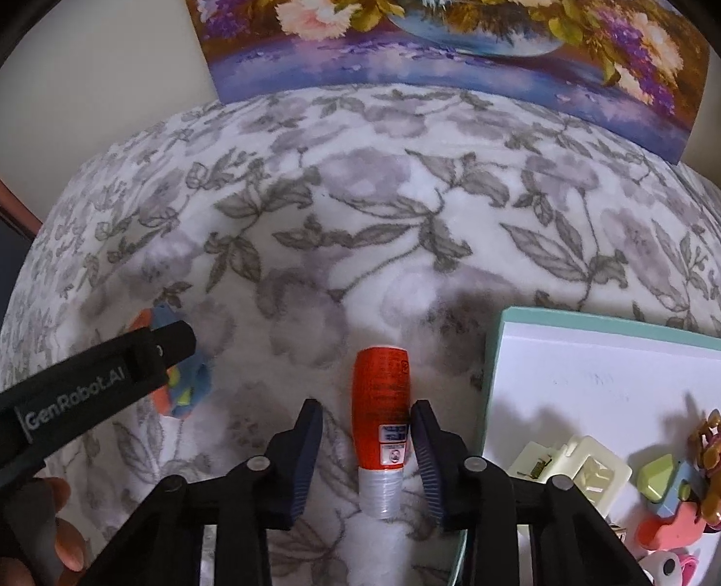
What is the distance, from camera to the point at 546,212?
16.6 cm

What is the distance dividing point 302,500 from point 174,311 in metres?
0.159

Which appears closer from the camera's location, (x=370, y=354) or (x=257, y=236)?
(x=370, y=354)

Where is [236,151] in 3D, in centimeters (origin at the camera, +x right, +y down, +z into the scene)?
(-11.6, -13.6, 24.3)

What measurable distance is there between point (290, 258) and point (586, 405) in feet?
0.607

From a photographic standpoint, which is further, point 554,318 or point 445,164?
point 445,164

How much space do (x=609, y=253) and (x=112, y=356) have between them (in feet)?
0.856

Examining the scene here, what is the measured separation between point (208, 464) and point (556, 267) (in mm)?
229

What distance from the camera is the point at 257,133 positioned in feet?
0.824

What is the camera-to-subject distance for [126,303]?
0.187m

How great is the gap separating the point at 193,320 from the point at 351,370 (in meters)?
0.107

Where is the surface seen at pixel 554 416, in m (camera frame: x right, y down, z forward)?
(0.095, 0.057, 0.113)

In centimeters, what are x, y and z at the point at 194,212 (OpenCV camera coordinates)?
(-13.6, -7.0, 21.4)

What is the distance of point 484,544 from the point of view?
0.042 meters

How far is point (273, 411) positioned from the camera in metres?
0.137

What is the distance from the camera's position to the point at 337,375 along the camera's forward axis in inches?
5.56

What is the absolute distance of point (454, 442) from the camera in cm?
8.5

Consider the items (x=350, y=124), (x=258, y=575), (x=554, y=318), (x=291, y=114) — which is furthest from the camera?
(x=291, y=114)

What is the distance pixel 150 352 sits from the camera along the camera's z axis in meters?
0.077

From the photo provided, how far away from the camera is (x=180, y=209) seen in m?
0.221

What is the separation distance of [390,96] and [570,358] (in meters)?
0.269

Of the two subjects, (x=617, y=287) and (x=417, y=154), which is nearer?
(x=617, y=287)

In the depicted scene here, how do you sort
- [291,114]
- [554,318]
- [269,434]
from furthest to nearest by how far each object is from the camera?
1. [291,114]
2. [269,434]
3. [554,318]
